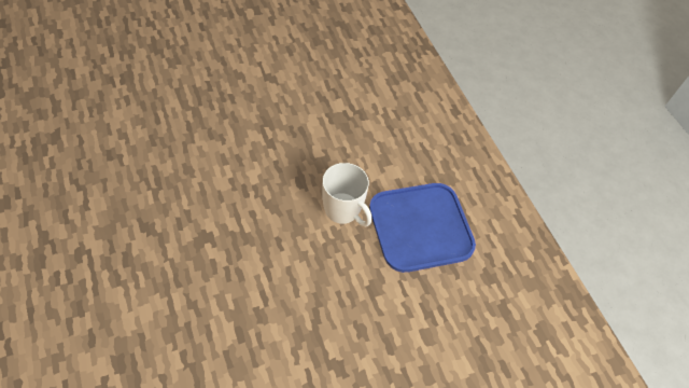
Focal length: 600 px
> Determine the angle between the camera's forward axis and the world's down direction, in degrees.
About 33°
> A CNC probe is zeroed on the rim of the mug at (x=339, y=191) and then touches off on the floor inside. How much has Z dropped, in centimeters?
About 9.0 centimeters
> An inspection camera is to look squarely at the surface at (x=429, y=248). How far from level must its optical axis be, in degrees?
About 90°
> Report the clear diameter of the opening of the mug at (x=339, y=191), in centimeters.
About 8.1 centimeters
